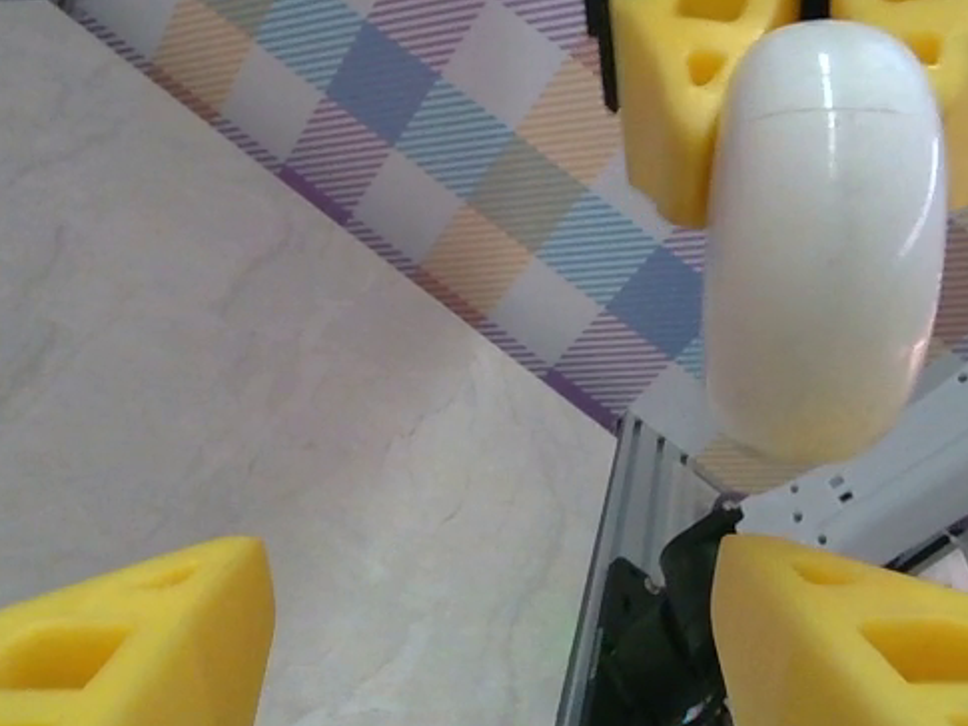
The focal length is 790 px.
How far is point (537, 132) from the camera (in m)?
0.738
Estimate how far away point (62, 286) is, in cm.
50.7
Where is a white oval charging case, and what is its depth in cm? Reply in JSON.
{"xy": [827, 190], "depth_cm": 8.1}
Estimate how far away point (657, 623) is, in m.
0.502
